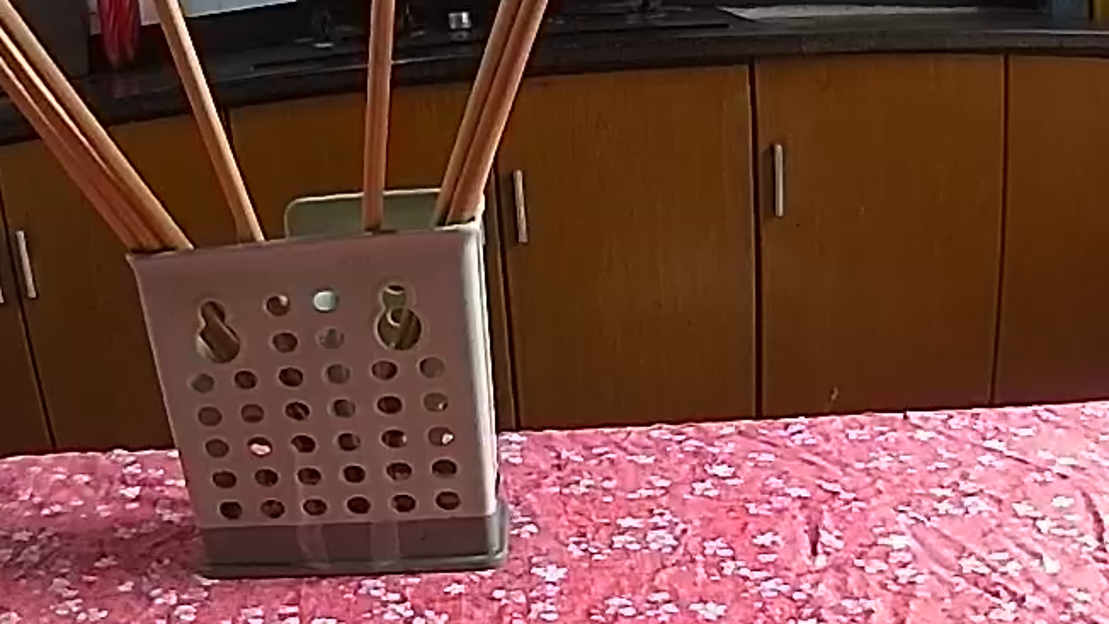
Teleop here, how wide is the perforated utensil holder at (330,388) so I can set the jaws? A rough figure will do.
13 centimeters
